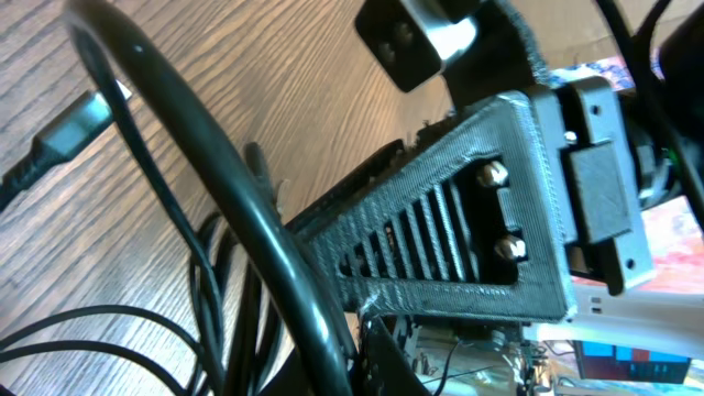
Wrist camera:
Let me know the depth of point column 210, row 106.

274 millimetres

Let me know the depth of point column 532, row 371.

1292 millimetres

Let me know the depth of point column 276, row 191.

327 millimetres

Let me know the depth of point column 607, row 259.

104 millimetres

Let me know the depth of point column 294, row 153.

350 millimetres

